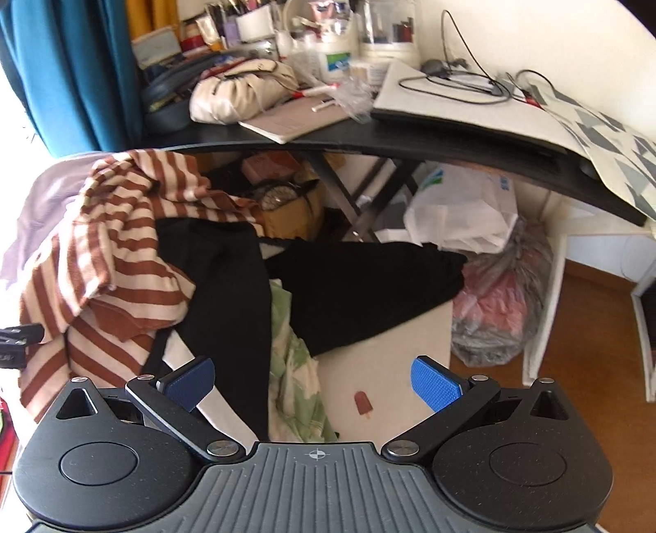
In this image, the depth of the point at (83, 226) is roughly 31 cm.
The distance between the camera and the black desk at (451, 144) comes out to 43 cm.
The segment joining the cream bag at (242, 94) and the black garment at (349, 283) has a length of 45 cm.
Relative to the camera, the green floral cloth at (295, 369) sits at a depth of 42 cm.
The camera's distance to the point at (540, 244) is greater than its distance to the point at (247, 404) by 48 cm.
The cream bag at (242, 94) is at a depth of 55 cm.
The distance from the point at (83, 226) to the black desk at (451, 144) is 55 cm.
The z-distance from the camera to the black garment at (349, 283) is 54 cm.
